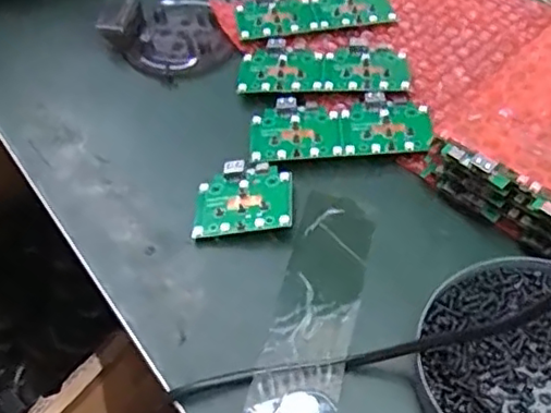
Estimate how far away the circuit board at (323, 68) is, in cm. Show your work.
Opposite edges: (237, 74), (410, 71)
Real size ≈ 12.2 cm
Size in pixels = √((410 − 237)² + (74 − 71)²) = 173 px
Focal length ≈ 670 px
Depth = focal length × real size ÷ size in pixels = 670 × 12.2 ÷ 173 = 47.2 cm
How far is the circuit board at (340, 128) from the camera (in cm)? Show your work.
Opposite edges: (248, 138), (432, 126)
Real size ≈ 12.1 cm
Size in pixels = √((432 − 248)² + (138 − 126)²) = 184 px
Depth = focal length × real size ÷ size in pixels = 670 × 12.1 ÷ 184 = 44.1 cm
